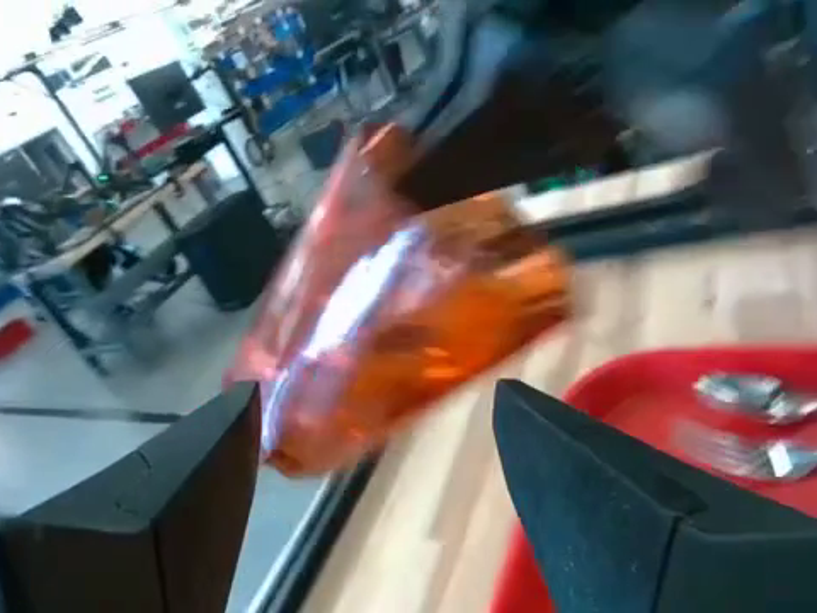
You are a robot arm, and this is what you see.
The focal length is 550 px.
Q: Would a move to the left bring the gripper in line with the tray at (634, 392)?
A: no
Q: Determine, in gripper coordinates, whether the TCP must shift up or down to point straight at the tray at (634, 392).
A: down
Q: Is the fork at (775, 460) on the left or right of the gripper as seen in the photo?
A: right
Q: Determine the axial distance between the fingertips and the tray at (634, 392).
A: 0.231 m
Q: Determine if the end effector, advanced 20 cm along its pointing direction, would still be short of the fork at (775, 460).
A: no
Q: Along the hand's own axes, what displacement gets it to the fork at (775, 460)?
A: right by 0.224 m / down by 0.118 m / forward by 0.150 m
